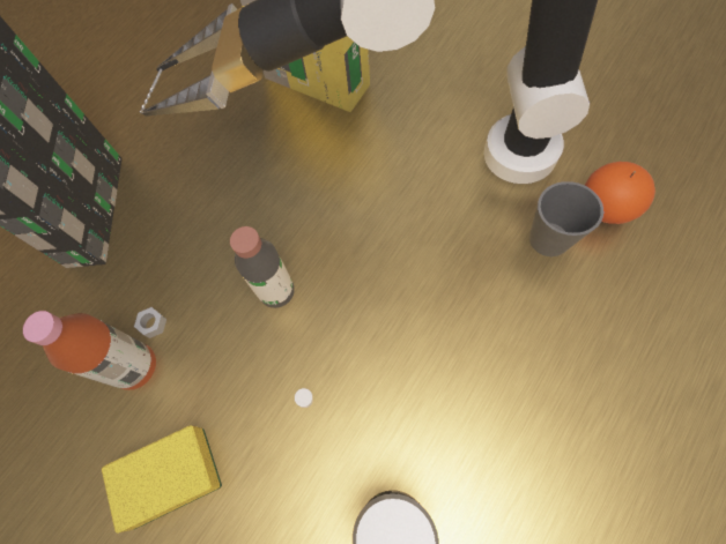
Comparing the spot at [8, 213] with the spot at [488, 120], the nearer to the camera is the spot at [8, 213].
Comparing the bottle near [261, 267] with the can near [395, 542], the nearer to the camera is the can.
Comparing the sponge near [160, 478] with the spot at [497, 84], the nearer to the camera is the sponge near [160, 478].
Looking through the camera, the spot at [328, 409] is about 560 mm away.
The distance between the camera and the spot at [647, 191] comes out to 577 mm.
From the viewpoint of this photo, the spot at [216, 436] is 554 mm away.
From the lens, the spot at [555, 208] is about 607 mm away.
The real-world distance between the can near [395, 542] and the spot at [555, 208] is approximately 419 mm.
